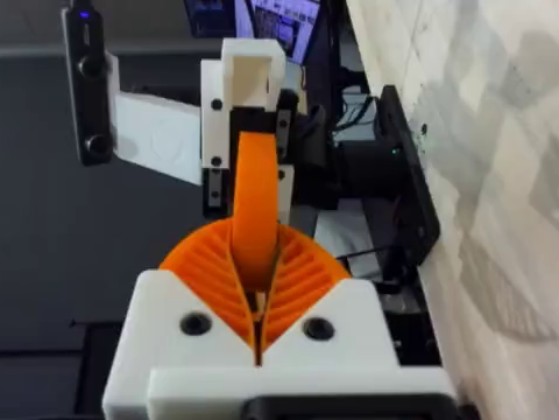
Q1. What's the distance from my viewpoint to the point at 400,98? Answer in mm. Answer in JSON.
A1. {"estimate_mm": 470}

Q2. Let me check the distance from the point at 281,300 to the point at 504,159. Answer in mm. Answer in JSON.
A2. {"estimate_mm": 221}

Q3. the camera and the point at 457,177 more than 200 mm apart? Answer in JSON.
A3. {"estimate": true}

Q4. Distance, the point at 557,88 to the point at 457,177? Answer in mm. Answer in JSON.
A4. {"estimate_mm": 121}

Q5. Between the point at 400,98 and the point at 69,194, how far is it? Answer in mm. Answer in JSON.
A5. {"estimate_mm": 2604}

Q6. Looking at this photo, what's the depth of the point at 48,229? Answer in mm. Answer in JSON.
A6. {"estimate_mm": 2499}

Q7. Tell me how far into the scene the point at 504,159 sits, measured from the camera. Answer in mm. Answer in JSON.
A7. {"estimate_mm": 282}

